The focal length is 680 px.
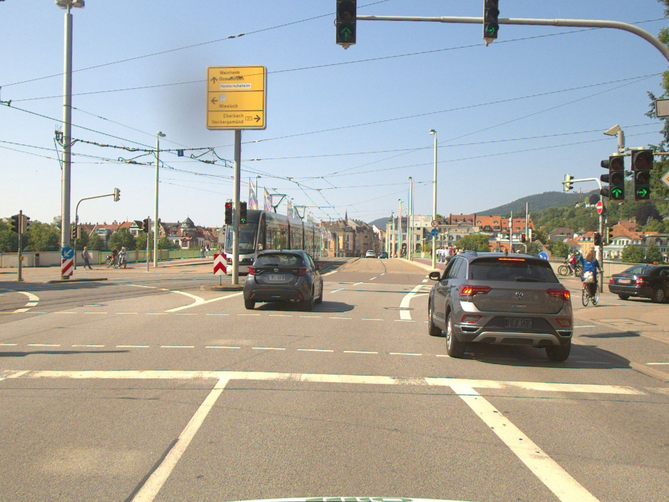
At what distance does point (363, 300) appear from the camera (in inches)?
819

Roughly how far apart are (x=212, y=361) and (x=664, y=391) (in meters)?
5.65

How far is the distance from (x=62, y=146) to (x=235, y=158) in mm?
10872

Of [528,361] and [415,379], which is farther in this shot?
[528,361]

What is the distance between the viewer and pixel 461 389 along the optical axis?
7.67 metres

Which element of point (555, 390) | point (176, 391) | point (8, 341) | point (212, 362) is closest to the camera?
point (176, 391)

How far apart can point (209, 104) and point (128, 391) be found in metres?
19.9

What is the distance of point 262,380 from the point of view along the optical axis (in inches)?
307

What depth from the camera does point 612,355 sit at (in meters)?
11.0

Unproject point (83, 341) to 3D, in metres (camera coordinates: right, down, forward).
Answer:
(-4.14, 1.43, 11.06)

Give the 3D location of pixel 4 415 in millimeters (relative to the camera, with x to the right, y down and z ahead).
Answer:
(-3099, 1471, 6293)

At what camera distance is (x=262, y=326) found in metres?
13.2

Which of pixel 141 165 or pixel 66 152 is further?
pixel 66 152

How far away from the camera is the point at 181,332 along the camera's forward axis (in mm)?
12250

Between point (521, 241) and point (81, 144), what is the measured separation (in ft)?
92.8

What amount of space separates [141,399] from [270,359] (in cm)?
268

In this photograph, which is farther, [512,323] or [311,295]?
[311,295]

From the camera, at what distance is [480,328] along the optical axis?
9450 millimetres

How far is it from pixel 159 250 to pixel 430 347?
57.2 metres

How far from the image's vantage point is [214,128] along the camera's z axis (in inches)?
1017

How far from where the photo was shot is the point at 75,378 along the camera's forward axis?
25.9 feet

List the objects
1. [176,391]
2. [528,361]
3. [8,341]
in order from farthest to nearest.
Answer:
1. [8,341]
2. [528,361]
3. [176,391]

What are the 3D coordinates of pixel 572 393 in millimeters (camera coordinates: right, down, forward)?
(2699, 1541, 7711)
